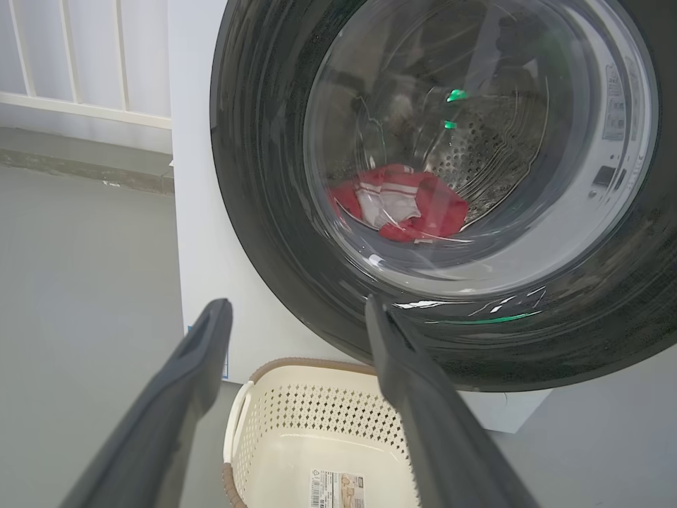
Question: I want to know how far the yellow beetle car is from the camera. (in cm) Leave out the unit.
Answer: not in this picture

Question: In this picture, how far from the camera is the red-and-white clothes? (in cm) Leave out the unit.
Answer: 50.2

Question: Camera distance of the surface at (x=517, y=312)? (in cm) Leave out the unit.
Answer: 39.9

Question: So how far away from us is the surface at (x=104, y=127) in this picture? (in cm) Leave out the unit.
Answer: 104.0

